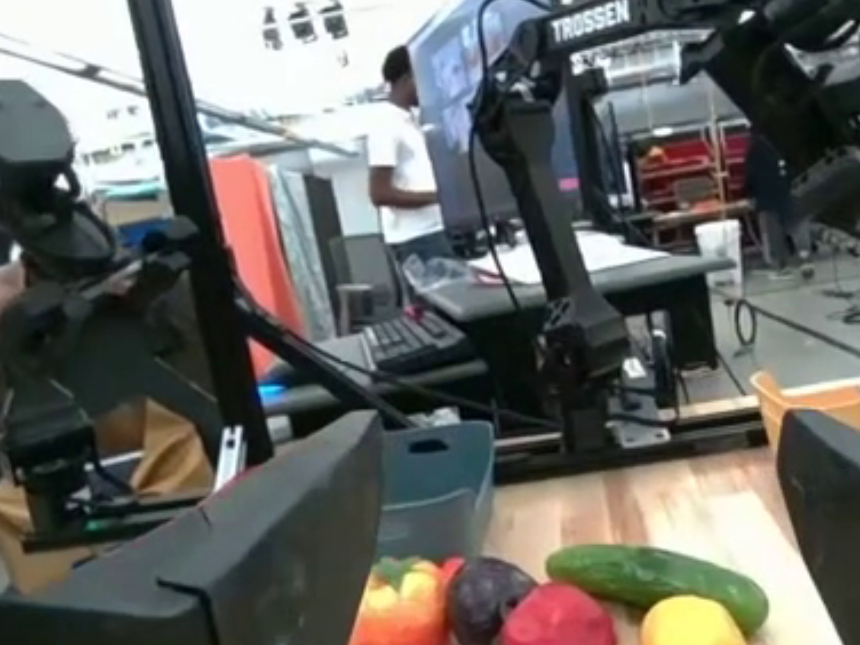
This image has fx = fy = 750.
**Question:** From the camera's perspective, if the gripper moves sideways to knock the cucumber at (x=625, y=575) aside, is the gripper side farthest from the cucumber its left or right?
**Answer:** Left.

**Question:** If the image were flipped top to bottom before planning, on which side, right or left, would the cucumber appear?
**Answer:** Right.

